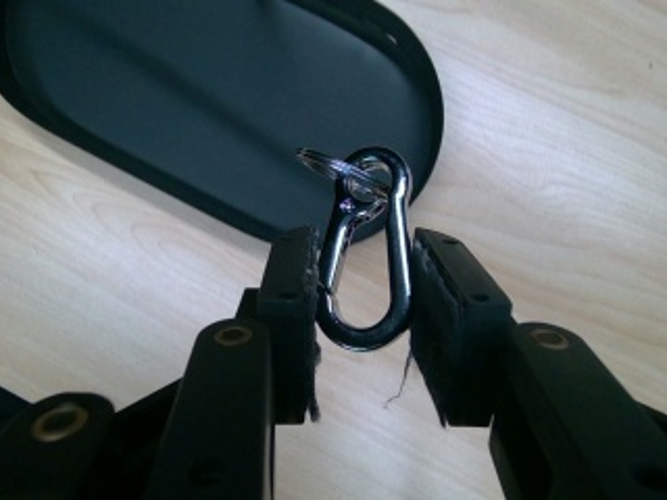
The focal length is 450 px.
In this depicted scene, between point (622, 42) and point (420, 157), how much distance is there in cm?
14.6

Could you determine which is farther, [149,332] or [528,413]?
[149,332]

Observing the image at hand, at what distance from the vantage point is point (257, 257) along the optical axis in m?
0.29

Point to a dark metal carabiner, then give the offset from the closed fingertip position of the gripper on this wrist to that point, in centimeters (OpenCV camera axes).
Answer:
(365,259), offset (1.4, -0.2, 18.0)

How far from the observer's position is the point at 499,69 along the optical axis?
0.942 ft

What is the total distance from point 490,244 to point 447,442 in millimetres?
132

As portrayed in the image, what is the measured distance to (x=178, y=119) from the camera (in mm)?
290

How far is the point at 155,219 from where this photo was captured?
29.4cm

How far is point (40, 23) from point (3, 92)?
51 mm

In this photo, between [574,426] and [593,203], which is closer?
[574,426]

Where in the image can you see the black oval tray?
[201,107]

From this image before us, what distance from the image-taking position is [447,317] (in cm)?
8.2

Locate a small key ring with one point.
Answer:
(338,169)

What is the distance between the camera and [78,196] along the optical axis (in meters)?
0.29

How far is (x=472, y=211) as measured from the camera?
0.953 feet

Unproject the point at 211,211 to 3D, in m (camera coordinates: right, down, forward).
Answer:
(-0.077, -0.024, 0.286)

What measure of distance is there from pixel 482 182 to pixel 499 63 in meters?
0.08

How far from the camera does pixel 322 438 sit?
297mm

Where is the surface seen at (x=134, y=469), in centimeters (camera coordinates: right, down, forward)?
(-2.7, 3.0, 6.0)

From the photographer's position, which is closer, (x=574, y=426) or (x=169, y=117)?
(x=574, y=426)
